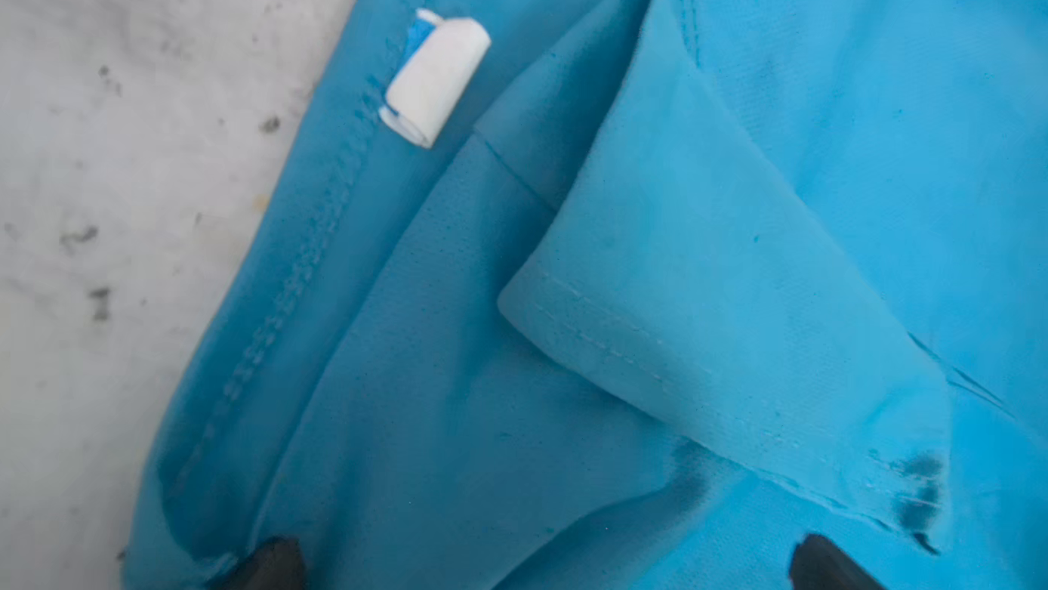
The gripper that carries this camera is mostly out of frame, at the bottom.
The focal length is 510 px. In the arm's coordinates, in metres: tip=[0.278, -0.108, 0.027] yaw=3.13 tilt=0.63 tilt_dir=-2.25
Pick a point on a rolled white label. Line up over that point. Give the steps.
Rolled white label: pixel (439, 78)
Going straight down, the gripper lands at: (514, 525)
Gap right in the image ≈ -0.017 m
Gap up in the image ≈ 0.092 m
Image right, in the arm's axes = (cos(yaw), sin(yaw)) = (cos(3.13), sin(3.13)) = (-1.000, 0.012)
Image up, in the arm's axes = (-sin(yaw), cos(yaw)) = (-0.012, -1.000)
Move = gap right × image right + gap up × image up = -0.017 × (-1.000, 0.012) + 0.092 × (-0.012, -1.000) = (0.016, -0.092) m
New position = tip + move = (0.278, -0.108) + (0.016, -0.092) = (0.294, -0.200) m
Length of the move = √(0.016² + (-0.092)²) = 0.093 m
Lined up before moving (within 0.02 m)? 0.093 ≥ 0.02, so no
